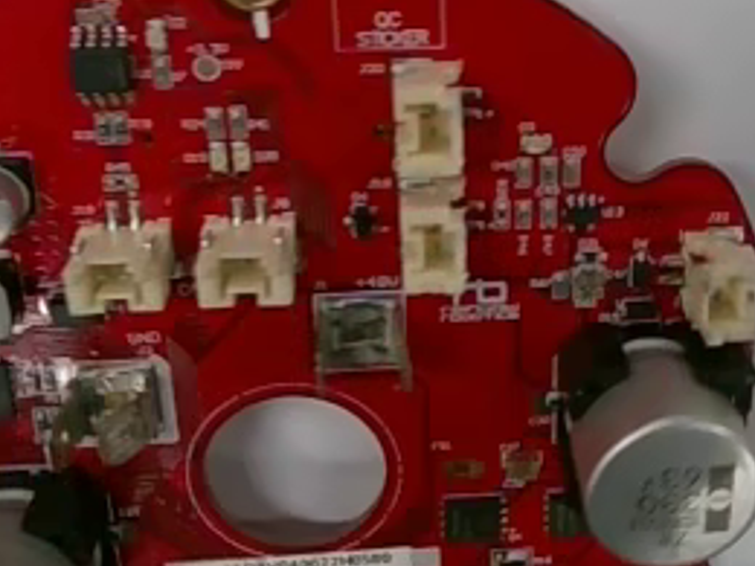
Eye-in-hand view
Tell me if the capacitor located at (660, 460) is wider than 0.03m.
No
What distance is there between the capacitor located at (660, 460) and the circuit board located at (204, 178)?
0.046m
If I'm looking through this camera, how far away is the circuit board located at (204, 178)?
0.101m
